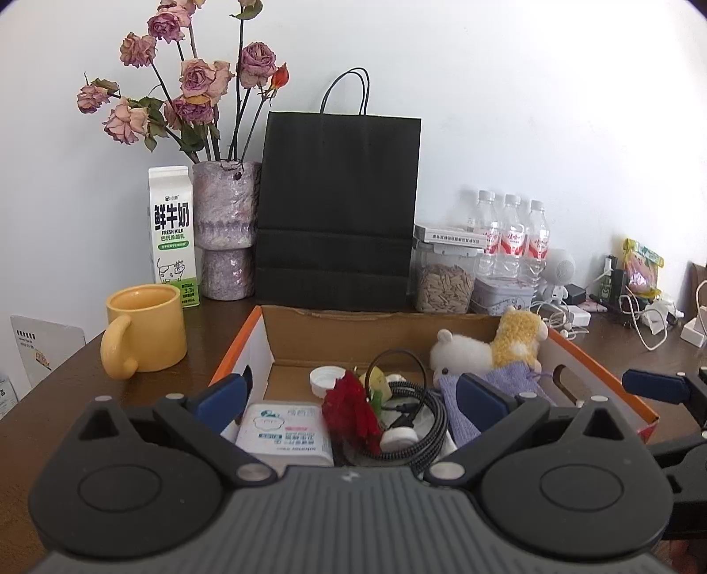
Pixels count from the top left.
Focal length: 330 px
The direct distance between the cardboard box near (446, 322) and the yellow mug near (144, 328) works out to 329 millimetres.
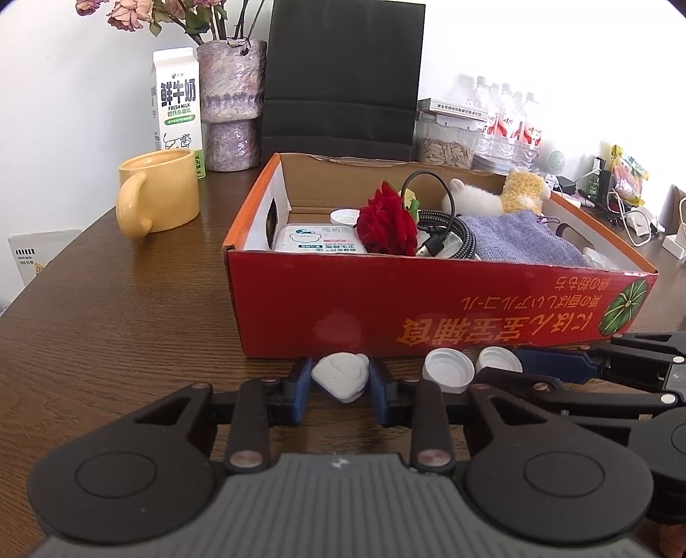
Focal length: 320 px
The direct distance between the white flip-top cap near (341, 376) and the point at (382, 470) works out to 97 millimetres.
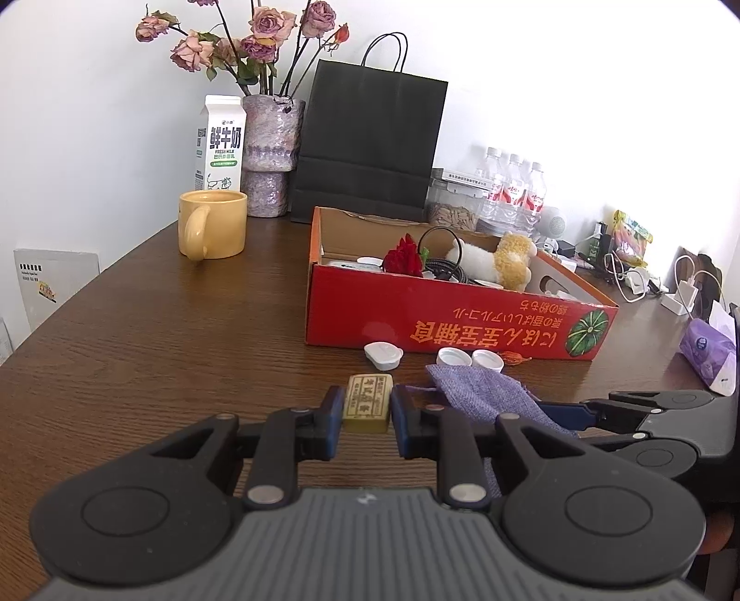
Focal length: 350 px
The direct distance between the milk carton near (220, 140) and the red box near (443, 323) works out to 489 millimetres.
